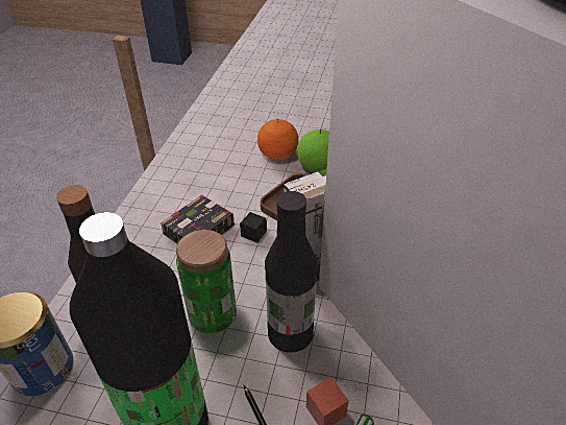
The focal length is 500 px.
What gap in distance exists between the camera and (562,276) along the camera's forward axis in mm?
340

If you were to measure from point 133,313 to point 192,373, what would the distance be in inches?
5.08

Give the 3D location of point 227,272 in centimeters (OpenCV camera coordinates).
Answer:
(-6.6, 7.1, 60.0)

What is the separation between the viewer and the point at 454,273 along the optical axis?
17.30 inches

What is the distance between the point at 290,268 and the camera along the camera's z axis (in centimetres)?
53.8

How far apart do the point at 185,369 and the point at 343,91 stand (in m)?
0.303

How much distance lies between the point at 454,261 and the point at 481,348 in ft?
0.276

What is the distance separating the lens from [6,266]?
1937 mm

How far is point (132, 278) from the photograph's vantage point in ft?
1.239

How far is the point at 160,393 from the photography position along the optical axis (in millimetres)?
447

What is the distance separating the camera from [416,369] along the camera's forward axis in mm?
559

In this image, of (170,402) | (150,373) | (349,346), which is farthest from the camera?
(349,346)

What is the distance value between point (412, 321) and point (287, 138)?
0.458m

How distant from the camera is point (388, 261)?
20.83 inches

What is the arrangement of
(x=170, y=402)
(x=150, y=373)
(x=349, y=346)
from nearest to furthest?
1. (x=150, y=373)
2. (x=170, y=402)
3. (x=349, y=346)

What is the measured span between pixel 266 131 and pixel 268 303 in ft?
1.294

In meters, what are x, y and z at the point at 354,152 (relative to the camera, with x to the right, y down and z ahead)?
(0.074, -0.061, 0.510)

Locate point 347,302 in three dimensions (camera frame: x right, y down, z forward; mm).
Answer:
(84, 117, 652)

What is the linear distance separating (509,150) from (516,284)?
0.107 meters

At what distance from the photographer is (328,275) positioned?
67.2 cm

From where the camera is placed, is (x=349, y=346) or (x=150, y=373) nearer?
(x=150, y=373)

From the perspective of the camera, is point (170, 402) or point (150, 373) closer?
point (150, 373)
